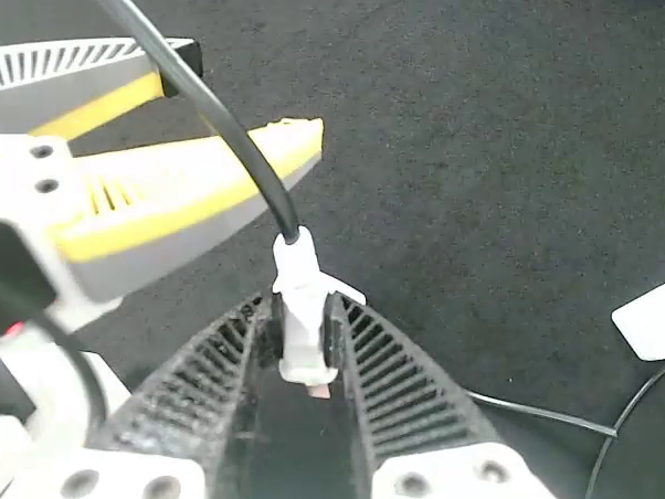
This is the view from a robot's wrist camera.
sensor-to-pixel [225, 460] distance: 8.3cm
camera-to-pixel [483, 273] distance: 28.6cm
pixel [330, 420] minus the plug at [298, 278] depth: 14.5cm
camera depth of pixel [59, 4]: 38.2cm
Distance (the plug at [298, 278], pixel [225, 460]): 4.9cm
